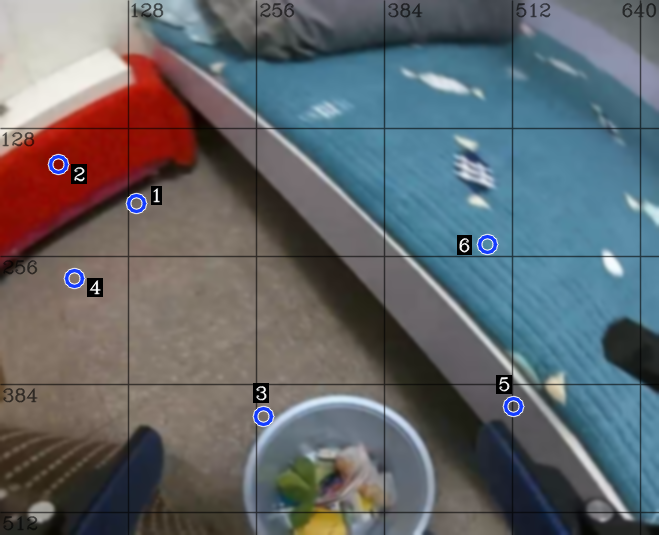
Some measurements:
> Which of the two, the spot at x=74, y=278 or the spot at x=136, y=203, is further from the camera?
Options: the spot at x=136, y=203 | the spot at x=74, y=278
the spot at x=136, y=203
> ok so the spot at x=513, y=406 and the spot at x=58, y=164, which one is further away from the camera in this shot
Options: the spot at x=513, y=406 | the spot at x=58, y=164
the spot at x=58, y=164
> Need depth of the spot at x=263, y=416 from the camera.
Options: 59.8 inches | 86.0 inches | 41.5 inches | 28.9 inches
28.9 inches
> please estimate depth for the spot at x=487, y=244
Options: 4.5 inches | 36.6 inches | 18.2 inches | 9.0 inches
18.2 inches
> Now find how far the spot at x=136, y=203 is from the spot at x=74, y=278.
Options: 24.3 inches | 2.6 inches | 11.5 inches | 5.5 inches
11.5 inches
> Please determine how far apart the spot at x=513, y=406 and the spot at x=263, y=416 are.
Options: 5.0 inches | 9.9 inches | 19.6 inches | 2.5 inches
19.6 inches
